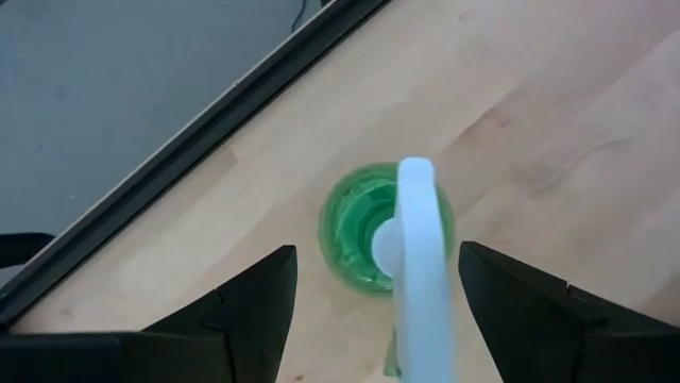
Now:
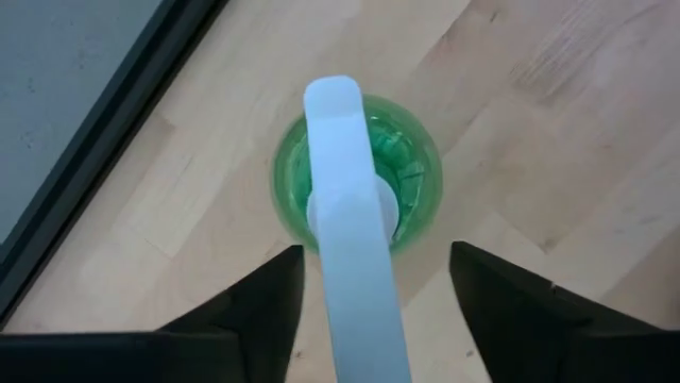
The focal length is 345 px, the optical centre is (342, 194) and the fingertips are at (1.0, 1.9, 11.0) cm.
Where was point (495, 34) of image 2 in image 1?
[505, 137]
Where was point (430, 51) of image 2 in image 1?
[454, 139]
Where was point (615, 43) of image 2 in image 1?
[590, 162]
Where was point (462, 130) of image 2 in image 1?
[473, 202]
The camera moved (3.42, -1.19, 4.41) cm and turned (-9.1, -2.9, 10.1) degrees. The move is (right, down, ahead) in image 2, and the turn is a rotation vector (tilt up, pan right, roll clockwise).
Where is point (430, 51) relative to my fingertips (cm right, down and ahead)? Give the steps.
Same point in image 1: (454, 139)
Lens distortion: small
Corrected for the turn = (454, 139) rotated by (9.1, 2.9, -10.1) degrees = (462, 58)
Shift in x = 462 - 430 = 32 px
Pixels from centre = 462 - 342 = 120 px
Depth = (focal length * move right - pixels from centre * move ahead) / shift = (345 * 3.42 - 120 * 4.41) / 32 = (1179.9 - 529.2) / 32 = 650.7 / 32 = 20.3 cm
Right of the camera = (x - centre x) * depth / focal length = (430 - 342) * 20.3 / 345 = 5.2 cm
Down from the camera = (y - centre y) * depth / focal length = (51 - 194) * 20.3 / 345 = -8.4 cm
Offset = (right, down, depth) - fingertips = (5.2, -8.4, 20.3) - (1.0, 1.9, 11.0) = (4.2, -10.3, 9.3) cm
Would the fingertips close on that exact spot? no
